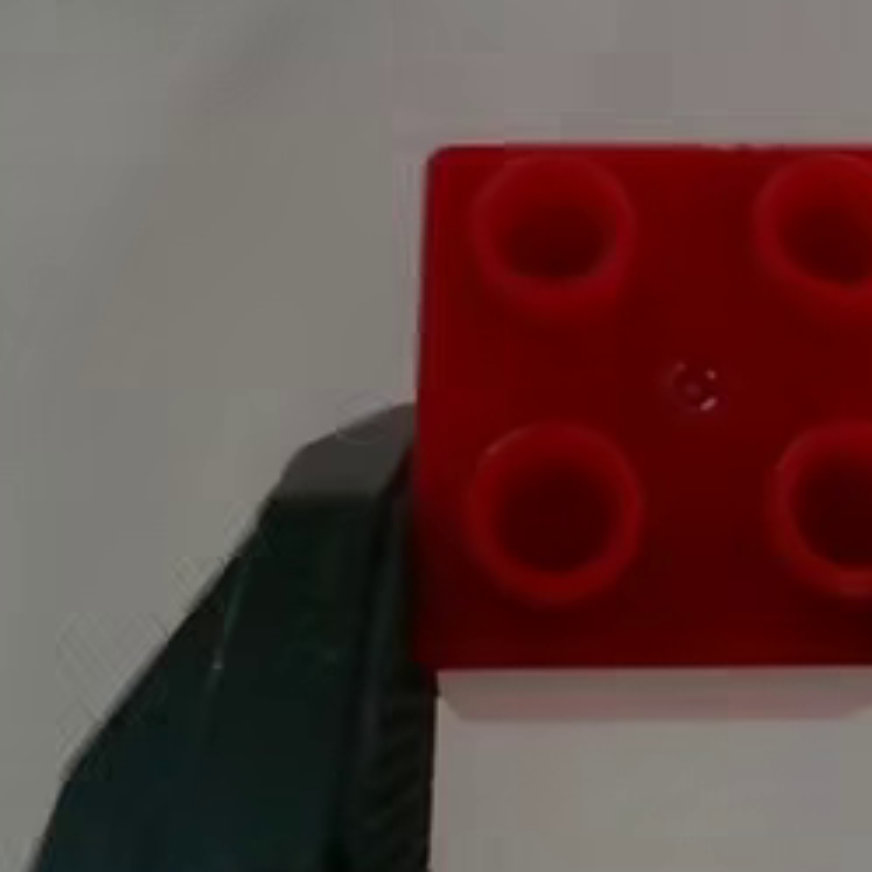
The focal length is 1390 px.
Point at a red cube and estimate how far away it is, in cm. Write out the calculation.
Location: (691, 411)
Edge pixels: (696, 148), (696, 663)
Span in the image = 663 - 148 = 515 px
Real span ≈ 3.1 cm
Distance from the camera = focal length × real span / span in the image = 1390 × 3.1 / 515 = 8.4 cm
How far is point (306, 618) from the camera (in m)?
0.07
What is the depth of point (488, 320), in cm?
8.1
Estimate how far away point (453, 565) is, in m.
0.08
